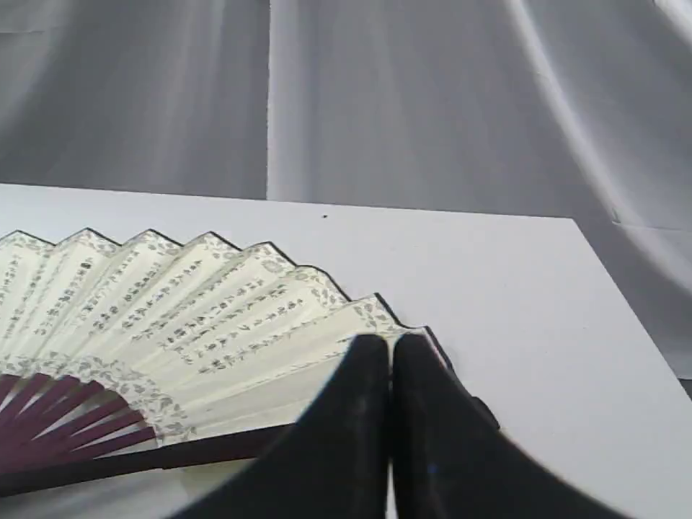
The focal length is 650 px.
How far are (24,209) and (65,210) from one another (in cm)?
3.7

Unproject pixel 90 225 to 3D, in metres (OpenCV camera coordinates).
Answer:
(-0.236, -0.032, 0.629)

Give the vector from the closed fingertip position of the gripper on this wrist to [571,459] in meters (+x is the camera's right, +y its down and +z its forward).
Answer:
(0.126, 0.096, 0.270)

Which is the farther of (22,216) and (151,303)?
(22,216)

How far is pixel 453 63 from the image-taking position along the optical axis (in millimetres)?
1372

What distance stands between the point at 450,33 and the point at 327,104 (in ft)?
0.986

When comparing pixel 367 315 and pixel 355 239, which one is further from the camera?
pixel 355 239

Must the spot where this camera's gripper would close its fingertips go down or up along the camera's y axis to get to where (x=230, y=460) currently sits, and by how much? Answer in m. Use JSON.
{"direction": "down", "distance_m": 0.084}

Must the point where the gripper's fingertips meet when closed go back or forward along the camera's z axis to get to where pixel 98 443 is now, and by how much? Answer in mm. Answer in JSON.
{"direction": "forward", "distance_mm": 246}

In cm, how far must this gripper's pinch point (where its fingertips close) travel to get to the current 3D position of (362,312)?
38.6

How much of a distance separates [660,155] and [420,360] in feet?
5.048

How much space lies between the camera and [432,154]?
1458 mm

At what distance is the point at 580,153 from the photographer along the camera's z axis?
144.8cm

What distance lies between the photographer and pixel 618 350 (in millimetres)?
487

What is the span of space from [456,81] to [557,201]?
37.0 centimetres

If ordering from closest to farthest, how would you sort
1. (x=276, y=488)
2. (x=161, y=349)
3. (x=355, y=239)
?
(x=276, y=488), (x=161, y=349), (x=355, y=239)

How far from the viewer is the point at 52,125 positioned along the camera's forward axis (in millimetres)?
1465

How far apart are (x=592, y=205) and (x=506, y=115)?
0.992 ft

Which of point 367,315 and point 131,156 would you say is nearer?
point 367,315

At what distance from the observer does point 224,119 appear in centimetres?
143.0

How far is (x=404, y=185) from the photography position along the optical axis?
1.489m

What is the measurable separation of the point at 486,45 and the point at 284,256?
975 millimetres

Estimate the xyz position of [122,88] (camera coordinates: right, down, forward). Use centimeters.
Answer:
(-47.0, -36.3, 141.4)

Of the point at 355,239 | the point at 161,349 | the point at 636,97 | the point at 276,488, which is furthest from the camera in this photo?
the point at 636,97

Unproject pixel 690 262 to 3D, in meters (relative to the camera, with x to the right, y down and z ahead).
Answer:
(0.837, 0.008, 1.564)

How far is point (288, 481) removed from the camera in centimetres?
7.1

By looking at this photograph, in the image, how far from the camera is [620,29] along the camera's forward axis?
133.6cm
